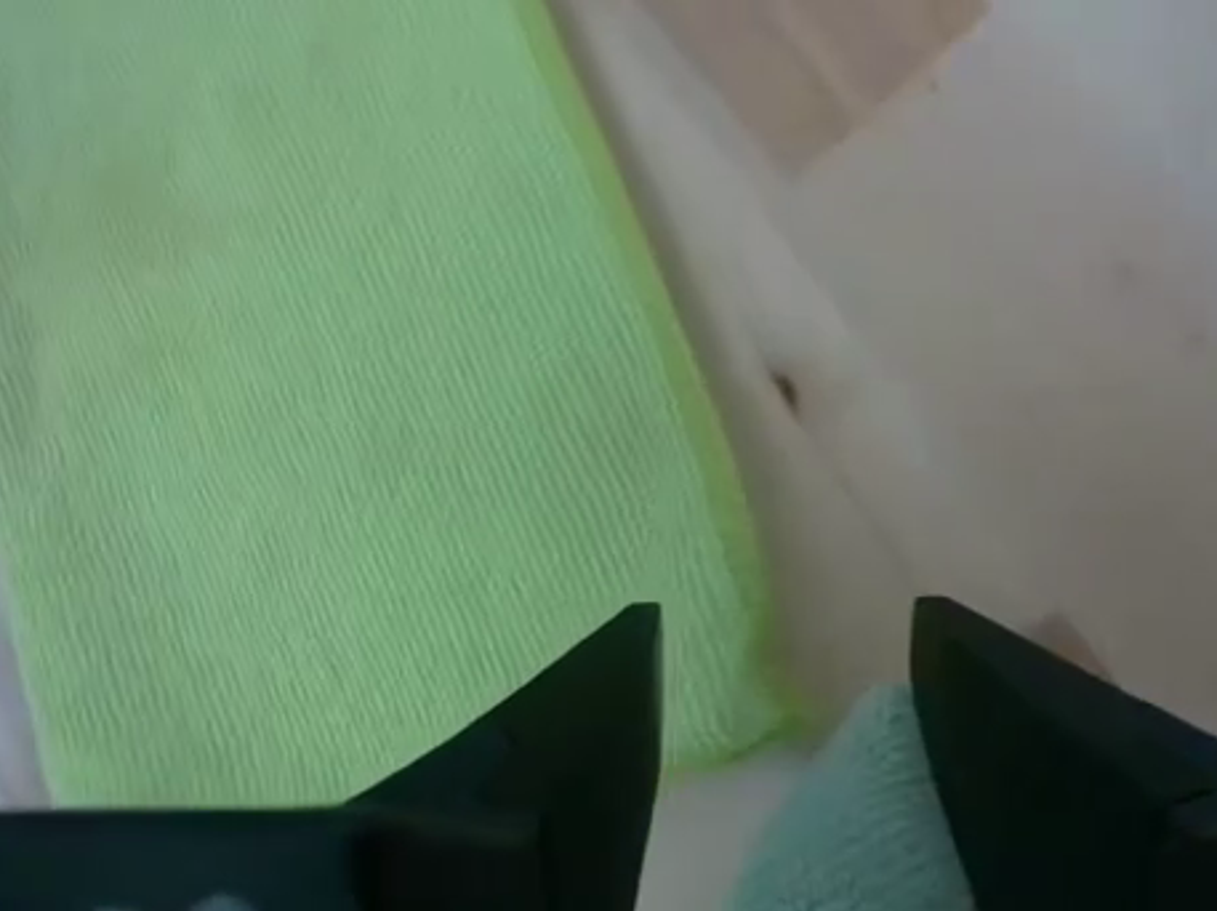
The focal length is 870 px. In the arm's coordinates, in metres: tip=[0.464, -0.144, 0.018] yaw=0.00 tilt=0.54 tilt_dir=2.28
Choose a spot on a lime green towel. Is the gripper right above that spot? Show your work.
Lime green towel: at (326, 400)
Going straight down, the gripper lands at: (825, 621)
Gap right in the image ≈ -0.093 m
Gap up in the image ≈ 0.039 m
Image right, in the arm's axes = (cos(yaw), sin(yaw)) = (cos(0.00), sin(0.00)) = (1.000, 0.000)
Image up, in the arm's axes = (-sin(yaw), cos(yaw)) = (0.000, 1.000)
Move = gap right · image right + gap up · image up = -0.093 · (1.000, 0.000) + 0.039 · (0.000, 1.000) = (-0.093, 0.039) m
New position = tip + move = (0.464, -0.144) + (-0.093, 0.039) = (0.371, -0.105) m
Distance to move = √((-0.093)² + 0.039²) = 0.101 m
Lined up (within 0.02 m)? 0.101 ≥ 0.02, so no
